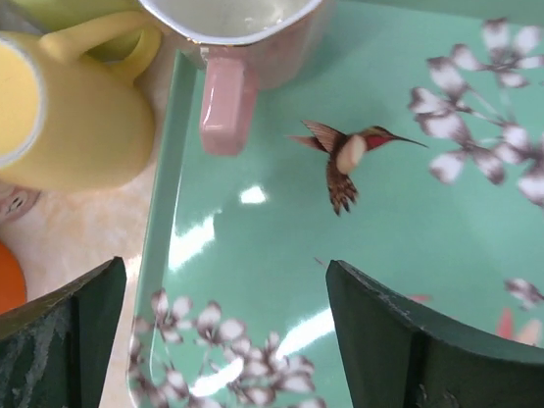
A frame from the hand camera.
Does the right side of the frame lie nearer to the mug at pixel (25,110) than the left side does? no
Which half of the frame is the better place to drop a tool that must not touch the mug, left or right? right
